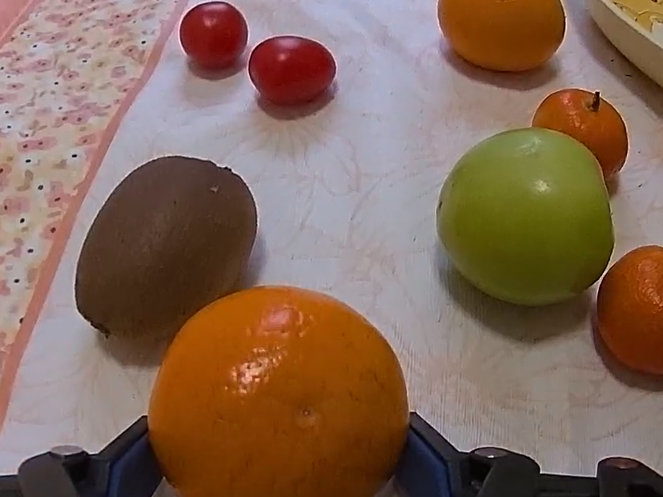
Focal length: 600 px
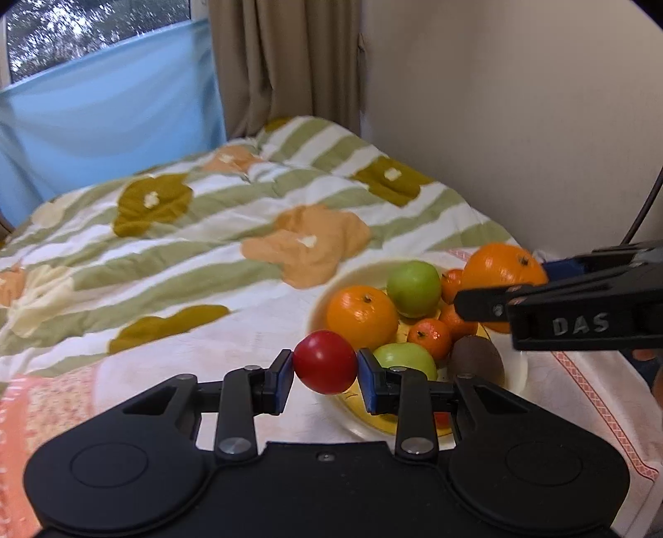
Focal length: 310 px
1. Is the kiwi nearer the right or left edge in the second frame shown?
right
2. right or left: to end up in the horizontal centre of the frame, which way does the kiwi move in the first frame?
right
